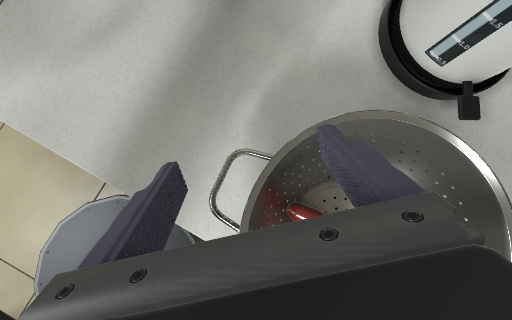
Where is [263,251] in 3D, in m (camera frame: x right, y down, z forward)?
(0.002, 0.023, 0.067)

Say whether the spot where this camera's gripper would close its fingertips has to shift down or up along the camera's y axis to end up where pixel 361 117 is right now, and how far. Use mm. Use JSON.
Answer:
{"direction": "up", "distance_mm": 37}

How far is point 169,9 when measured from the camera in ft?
1.185

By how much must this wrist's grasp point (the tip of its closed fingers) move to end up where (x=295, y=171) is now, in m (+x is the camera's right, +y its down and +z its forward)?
(0.048, 0.013, 0.109)

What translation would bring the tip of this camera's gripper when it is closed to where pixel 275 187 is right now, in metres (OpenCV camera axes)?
(0.025, 0.029, 0.096)

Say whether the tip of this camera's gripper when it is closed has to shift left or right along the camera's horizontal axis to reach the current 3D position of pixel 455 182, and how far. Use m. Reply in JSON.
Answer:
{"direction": "right", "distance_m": 0.199}

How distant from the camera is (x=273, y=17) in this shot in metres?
0.366

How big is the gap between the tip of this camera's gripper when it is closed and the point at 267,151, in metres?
0.166

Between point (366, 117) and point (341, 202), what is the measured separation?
13.1 centimetres

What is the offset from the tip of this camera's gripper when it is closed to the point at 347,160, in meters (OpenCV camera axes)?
(0.047, 0.000, -0.062)

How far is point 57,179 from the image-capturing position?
1217mm

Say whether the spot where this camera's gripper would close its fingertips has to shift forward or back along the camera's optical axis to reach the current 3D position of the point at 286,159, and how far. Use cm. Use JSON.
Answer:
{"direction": "forward", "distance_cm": 6.2}

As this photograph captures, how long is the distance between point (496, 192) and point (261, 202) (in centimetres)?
20.5

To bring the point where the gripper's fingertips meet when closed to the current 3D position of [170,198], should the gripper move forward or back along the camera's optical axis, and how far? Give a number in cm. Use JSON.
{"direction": "back", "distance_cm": 2.7}

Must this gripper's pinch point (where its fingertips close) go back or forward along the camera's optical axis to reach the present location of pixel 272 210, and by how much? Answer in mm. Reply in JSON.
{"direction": "forward", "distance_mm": 108}

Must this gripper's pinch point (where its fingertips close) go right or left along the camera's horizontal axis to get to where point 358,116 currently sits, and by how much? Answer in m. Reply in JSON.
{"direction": "right", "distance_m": 0.093}

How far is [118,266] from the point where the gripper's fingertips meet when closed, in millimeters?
119

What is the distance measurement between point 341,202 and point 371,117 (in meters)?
0.130

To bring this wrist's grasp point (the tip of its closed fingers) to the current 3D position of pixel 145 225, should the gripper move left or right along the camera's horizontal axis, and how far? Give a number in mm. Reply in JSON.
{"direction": "left", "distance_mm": 47}

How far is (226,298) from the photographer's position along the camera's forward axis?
5.6cm
